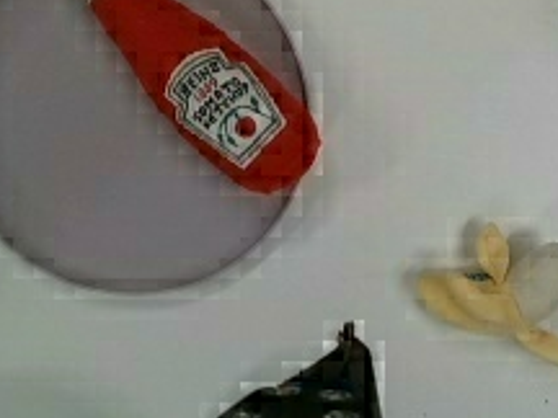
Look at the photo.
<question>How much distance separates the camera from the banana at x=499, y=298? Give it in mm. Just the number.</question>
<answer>537</answer>
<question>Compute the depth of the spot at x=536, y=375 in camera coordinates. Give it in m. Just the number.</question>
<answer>0.549</answer>
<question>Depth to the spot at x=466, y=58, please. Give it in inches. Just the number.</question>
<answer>22.3</answer>
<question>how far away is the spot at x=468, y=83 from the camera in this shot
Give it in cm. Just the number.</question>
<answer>56.5</answer>
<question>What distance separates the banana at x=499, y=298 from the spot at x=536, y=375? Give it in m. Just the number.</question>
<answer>0.065</answer>
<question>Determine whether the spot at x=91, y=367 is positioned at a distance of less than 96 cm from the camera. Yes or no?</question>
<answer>Yes</answer>
